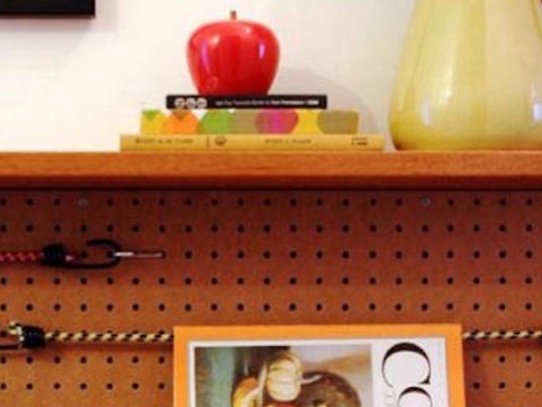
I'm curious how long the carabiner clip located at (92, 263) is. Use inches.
Approximately 4.5in.
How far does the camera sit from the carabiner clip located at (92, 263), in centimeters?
153.2cm.
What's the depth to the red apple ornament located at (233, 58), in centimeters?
Close to 146.6cm.
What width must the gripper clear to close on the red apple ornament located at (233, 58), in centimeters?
Close to 8.1cm.
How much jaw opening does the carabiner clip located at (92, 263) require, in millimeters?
Something like 28mm.
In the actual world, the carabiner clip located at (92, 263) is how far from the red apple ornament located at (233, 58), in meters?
That's roughly 0.232m.
